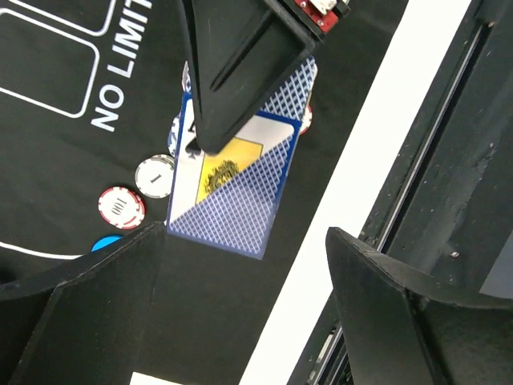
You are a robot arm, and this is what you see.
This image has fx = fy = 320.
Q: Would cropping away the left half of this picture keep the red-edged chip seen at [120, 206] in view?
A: no
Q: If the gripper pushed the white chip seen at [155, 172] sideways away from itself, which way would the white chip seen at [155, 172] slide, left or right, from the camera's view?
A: left
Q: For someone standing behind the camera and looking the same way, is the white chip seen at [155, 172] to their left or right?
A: left
